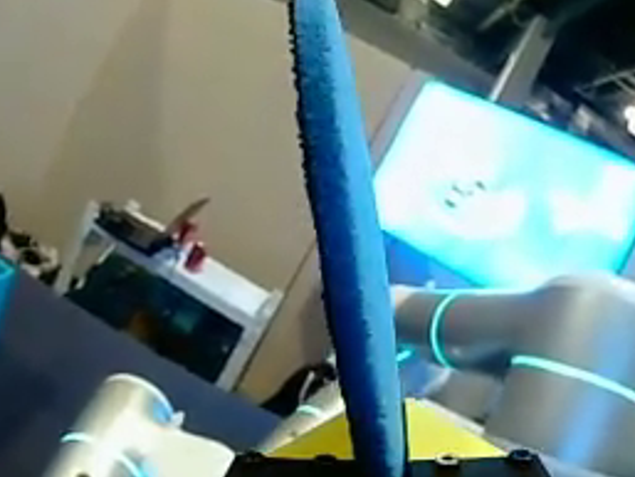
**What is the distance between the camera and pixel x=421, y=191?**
In this image, the depth of pixel x=421, y=191 is roughly 200 cm.

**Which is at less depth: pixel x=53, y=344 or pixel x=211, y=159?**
In the depth comparison of pixel x=53, y=344 and pixel x=211, y=159, the closer one is pixel x=53, y=344.

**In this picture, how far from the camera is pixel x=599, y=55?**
As far as I can tell, pixel x=599, y=55 is 600 cm from the camera.

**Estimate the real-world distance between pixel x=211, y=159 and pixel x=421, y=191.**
The distance of pixel x=211, y=159 from pixel x=421, y=191 is about 105 cm.

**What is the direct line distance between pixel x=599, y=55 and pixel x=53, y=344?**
Straight-line distance, pixel x=599, y=55 to pixel x=53, y=344: 717 cm.

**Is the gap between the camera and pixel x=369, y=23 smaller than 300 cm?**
No.

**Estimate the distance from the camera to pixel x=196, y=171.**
The distance between the lens and pixel x=196, y=171 is 249 cm.

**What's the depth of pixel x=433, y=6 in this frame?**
The range from the camera to pixel x=433, y=6 is 700 cm.

